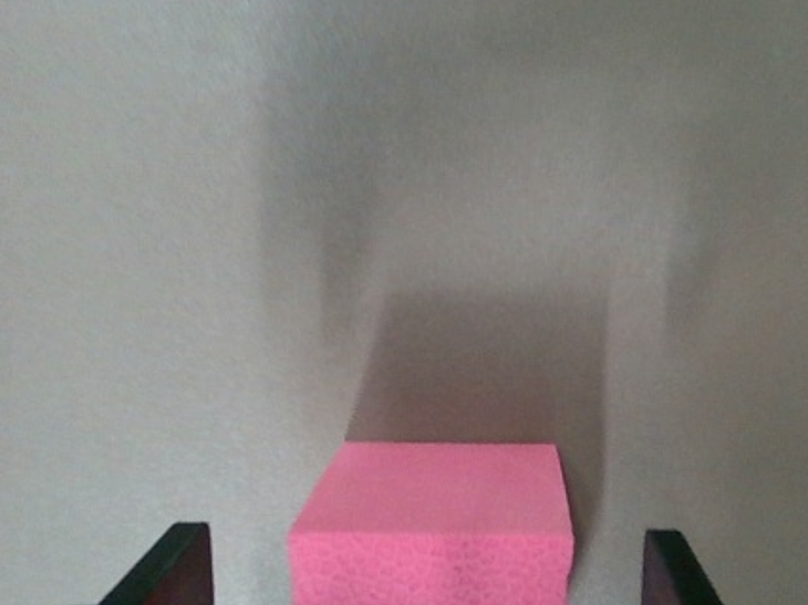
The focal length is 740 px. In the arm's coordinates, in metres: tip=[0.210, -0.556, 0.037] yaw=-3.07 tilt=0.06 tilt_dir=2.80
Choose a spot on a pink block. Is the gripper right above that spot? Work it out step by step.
Pink block: at (428, 547)
Where the gripper would land: (429, 566)
Gap right in the image ≈ 0.001 m
Gap up in the image ≈ 0.010 m
Image right, in the arm's axes = (cos(yaw), sin(yaw)) = (cos(-3.07), sin(-3.07)) = (-0.997, -0.072)
Image up, in the arm's axes = (-sin(yaw), cos(yaw)) = (0.072, -0.997)
Move = gap right × image right + gap up × image up = 0.001 × (-0.997, -0.072) + 0.010 × (0.072, -0.997) = (0.000, -0.010) m
Goal = tip + move = (0.210, -0.556) + (0.000, -0.010) = (0.210, -0.566) m
Distance to move = √(0.000² + (-0.010)²) = 0.010 m
Lined up (within 0.02 m)? 0.010 < 0.02, so yes
